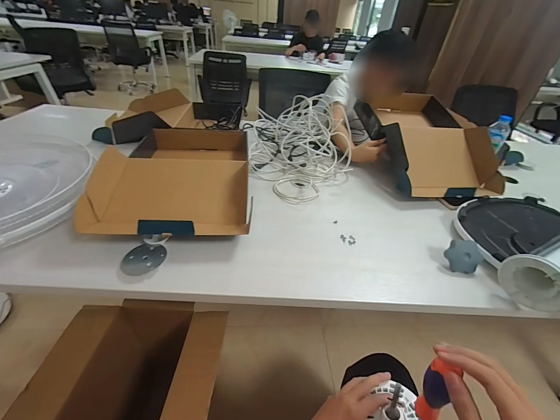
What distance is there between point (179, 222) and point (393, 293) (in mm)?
459

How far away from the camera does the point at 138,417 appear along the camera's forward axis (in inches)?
33.65

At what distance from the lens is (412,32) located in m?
2.25

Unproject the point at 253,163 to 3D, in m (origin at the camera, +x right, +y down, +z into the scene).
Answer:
(-0.094, -0.163, 0.912)

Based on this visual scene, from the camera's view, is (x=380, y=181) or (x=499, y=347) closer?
(x=380, y=181)

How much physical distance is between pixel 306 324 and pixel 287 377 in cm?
25.7

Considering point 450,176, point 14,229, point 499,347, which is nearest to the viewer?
point 14,229

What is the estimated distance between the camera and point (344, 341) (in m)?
1.22

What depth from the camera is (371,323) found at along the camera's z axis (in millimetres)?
1251

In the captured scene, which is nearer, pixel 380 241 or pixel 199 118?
pixel 380 241

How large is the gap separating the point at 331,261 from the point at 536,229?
59.7cm

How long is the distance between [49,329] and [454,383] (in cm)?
159.5

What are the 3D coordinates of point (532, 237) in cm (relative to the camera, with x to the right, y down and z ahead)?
(66.1, 7.3, 68.1)

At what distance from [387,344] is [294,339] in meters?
0.43

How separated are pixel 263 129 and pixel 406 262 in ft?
2.72

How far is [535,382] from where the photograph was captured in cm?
108.4

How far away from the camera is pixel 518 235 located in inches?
27.03

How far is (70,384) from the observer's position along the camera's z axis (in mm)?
585

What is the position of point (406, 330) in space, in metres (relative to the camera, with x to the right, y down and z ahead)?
(0.599, 0.570, 1.223)

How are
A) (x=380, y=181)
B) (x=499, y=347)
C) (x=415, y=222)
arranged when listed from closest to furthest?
(x=415, y=222) < (x=380, y=181) < (x=499, y=347)

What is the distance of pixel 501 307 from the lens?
53.0cm

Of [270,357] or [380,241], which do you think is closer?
[380,241]

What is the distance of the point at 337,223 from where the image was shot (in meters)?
0.69
